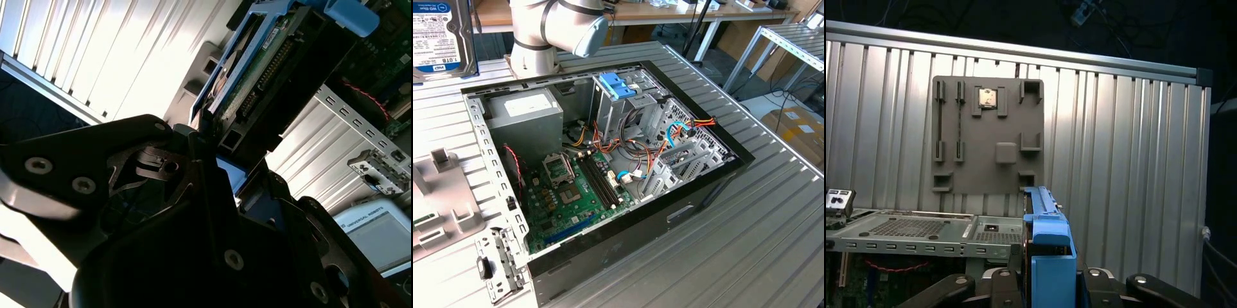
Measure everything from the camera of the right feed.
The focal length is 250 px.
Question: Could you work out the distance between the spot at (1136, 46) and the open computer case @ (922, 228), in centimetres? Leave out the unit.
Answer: 149.2

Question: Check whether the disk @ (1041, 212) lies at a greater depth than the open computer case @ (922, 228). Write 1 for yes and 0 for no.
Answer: 0

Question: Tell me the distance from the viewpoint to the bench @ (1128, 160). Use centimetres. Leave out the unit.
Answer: 51.7

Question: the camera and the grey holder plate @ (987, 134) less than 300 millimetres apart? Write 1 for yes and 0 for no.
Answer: 0

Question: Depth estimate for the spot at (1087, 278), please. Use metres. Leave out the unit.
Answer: 0.104

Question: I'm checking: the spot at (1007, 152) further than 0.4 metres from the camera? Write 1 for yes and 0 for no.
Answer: 0

